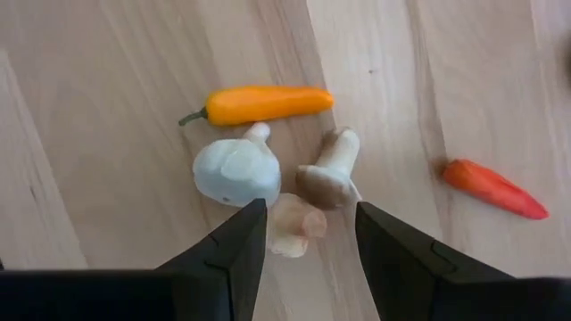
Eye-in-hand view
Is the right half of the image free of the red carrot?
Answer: No.
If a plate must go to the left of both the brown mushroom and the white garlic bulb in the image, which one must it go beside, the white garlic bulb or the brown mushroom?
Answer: The white garlic bulb.
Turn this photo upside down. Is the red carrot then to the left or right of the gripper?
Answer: Left.
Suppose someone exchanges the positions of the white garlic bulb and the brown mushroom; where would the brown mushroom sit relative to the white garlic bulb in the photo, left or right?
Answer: Left.
